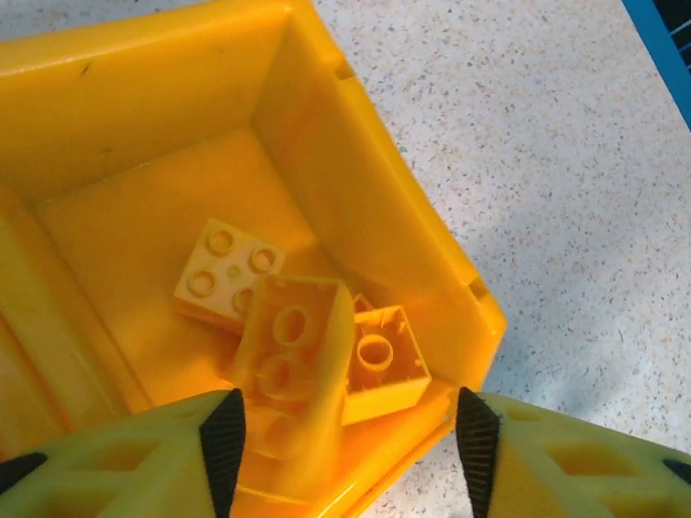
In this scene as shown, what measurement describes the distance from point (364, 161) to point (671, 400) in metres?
0.287

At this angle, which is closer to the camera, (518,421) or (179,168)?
(518,421)

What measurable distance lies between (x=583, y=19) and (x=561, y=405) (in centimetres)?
30.5

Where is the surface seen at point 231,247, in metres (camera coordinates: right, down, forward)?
(-0.040, -0.004, 0.149)

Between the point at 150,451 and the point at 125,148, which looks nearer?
the point at 150,451

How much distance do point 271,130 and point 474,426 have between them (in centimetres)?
15.8

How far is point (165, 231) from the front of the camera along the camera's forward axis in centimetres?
18.1

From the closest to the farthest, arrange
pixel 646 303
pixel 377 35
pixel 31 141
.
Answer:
pixel 31 141 < pixel 377 35 < pixel 646 303

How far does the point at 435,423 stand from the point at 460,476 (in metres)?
0.071

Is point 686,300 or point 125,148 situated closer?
point 125,148

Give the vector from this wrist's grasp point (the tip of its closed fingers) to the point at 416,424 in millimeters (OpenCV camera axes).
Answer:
(25, 29, 65)

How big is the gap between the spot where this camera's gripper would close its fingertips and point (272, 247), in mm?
77

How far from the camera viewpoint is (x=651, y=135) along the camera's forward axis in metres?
0.344

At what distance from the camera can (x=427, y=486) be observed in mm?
206

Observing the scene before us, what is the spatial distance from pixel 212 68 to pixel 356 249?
0.090 m

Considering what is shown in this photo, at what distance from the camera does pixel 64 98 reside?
120 mm

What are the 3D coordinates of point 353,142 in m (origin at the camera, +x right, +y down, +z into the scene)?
(0.003, -0.042, 0.155)

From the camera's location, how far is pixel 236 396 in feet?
0.285

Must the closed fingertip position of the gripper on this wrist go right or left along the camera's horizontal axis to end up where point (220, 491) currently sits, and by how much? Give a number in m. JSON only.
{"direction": "left", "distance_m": 0.025}

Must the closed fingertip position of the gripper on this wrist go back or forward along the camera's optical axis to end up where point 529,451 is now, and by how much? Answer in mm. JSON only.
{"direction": "back", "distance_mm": 29}

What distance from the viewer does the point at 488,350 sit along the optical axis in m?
0.150

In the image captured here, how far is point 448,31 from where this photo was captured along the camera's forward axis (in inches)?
10.91

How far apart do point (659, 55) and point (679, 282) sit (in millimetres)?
219

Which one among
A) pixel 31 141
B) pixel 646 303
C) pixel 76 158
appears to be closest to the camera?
pixel 31 141

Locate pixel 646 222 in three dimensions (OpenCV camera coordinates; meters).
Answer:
(0.229, -0.027, 0.316)

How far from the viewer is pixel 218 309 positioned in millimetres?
146

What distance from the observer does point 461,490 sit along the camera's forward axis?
21.2 centimetres
